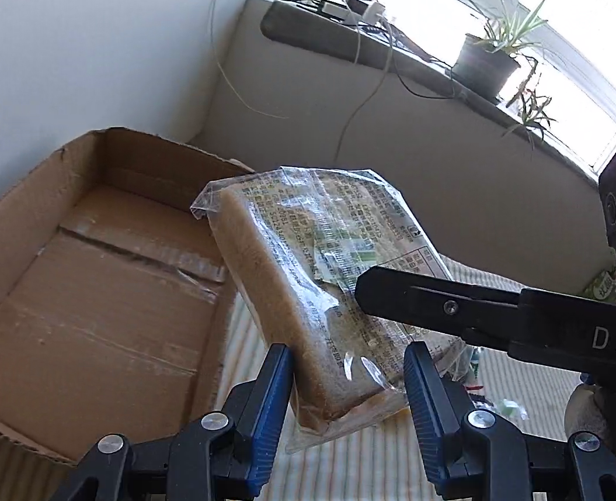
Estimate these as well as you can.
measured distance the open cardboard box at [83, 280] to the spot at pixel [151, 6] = 11.9 inches
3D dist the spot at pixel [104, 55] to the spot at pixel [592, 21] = 71.7 inches
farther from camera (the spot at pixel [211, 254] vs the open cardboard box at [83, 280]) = the spot at pixel [211, 254]
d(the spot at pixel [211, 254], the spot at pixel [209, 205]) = 6.0 inches
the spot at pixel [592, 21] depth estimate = 38.4 inches
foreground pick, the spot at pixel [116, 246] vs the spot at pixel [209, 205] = the spot at pixel [209, 205]
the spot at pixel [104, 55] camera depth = 10.9 inches
